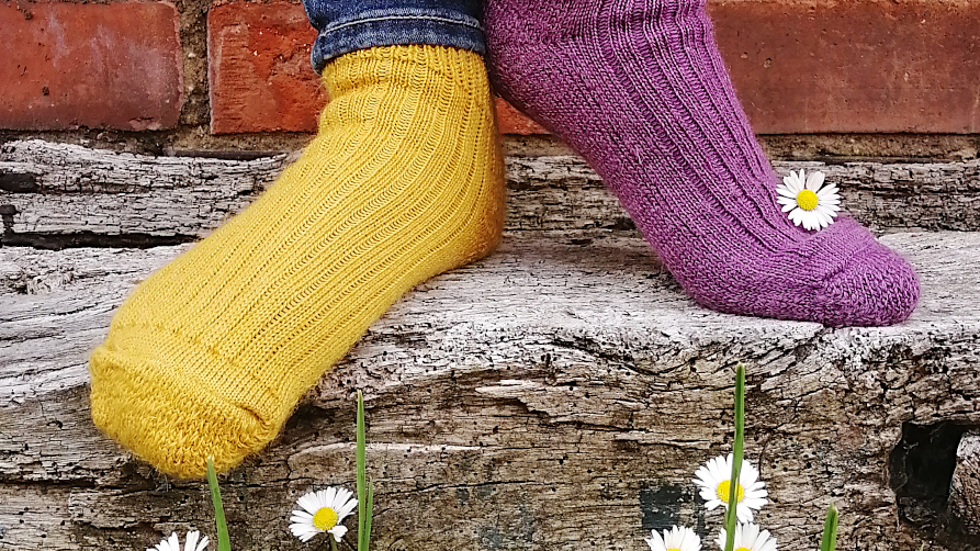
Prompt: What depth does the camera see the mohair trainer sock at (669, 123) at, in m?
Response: Looks like 0.685 m.

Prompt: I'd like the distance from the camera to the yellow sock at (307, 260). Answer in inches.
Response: Looks like 24.9 in.

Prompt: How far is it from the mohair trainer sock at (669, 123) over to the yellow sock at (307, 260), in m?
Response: Best guess: 0.177 m.

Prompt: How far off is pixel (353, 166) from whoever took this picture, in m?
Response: 0.668 m, roughly.

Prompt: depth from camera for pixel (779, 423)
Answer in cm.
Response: 64.1 cm.

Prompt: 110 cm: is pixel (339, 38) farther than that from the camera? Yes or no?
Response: No

